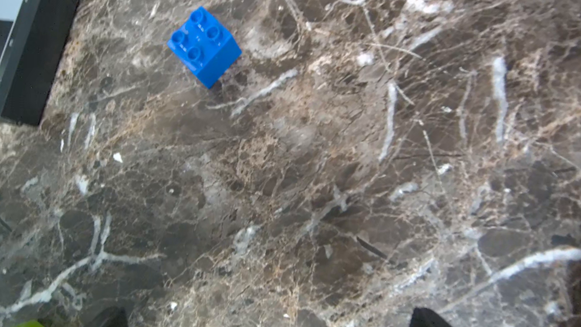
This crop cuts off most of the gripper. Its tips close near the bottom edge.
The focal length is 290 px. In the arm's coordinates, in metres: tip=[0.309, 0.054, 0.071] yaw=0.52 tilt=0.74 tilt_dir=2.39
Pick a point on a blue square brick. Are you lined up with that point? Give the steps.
Blue square brick: pixel (203, 43)
Spot straight below the gripper: (298, 282)
Offset right in the image ≈ -0.052 m
Offset up in the image ≈ 0.128 m
Image right, in the arm's axes = (cos(yaw), sin(yaw)) = (cos(0.52), sin(0.52)) = (0.868, 0.497)
Image up, in the arm's axes = (-sin(yaw), cos(yaw)) = (-0.497, 0.868)
Move = offset right × image right + offset up × image up = -0.052 × (0.868, 0.497) + 0.128 × (-0.497, 0.868) = (-0.109, 0.085) m
Goal = tip + move = (0.309, 0.054) + (-0.109, 0.085) = (0.200, 0.139) m
Length of the move = √((-0.109)² + 0.085²) = 0.138 m
Lined up (within 0.02 m)? 0.138 ≥ 0.02, so no
